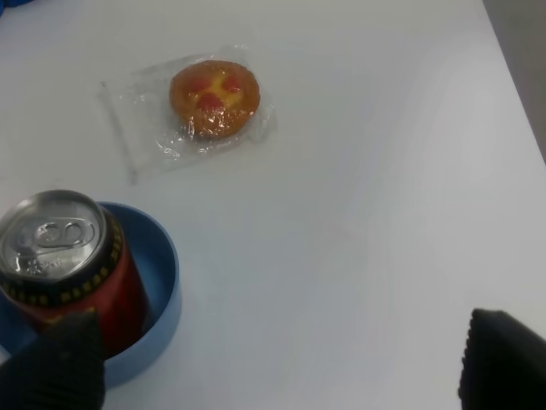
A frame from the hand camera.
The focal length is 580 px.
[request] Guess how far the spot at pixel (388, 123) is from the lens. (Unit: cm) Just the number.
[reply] 49.3
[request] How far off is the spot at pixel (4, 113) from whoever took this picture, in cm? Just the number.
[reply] 49.2
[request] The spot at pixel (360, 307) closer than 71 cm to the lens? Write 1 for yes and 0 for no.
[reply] 1
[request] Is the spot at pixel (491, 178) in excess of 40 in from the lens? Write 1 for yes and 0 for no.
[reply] 0
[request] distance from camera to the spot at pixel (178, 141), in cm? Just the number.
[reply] 47.4
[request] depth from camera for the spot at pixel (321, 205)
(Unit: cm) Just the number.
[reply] 44.2
